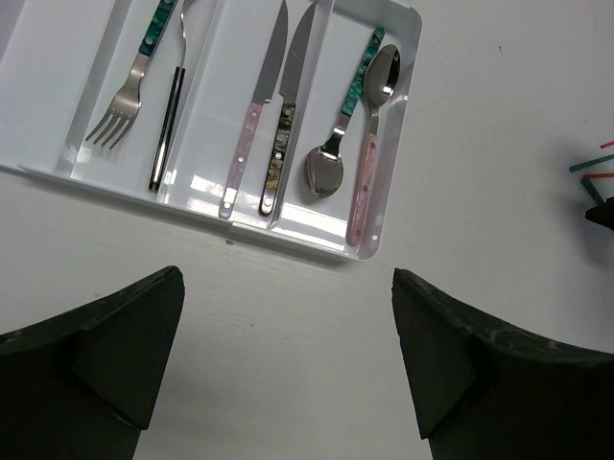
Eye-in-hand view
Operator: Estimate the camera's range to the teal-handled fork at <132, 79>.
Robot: 13.3 inches
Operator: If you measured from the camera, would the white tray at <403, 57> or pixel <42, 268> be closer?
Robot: pixel <42, 268>
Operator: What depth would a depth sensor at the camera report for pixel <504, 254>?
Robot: 17.0 inches
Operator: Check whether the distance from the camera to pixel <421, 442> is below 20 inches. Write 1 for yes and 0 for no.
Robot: 1
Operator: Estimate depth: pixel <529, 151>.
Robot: 18.0 inches
